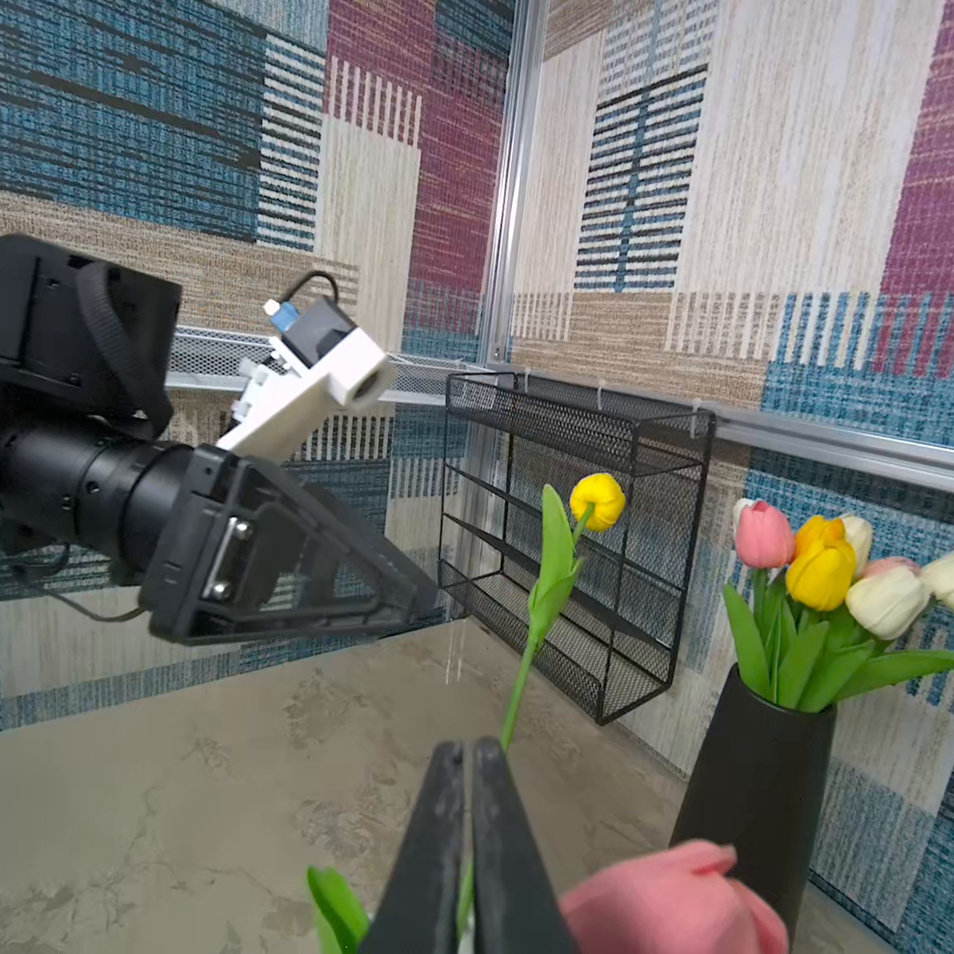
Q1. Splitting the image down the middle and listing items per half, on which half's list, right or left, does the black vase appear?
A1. right

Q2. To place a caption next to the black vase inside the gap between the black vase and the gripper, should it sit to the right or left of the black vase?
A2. left

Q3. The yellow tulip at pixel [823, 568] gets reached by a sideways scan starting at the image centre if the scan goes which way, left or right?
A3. right

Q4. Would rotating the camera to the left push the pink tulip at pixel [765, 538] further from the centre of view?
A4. yes

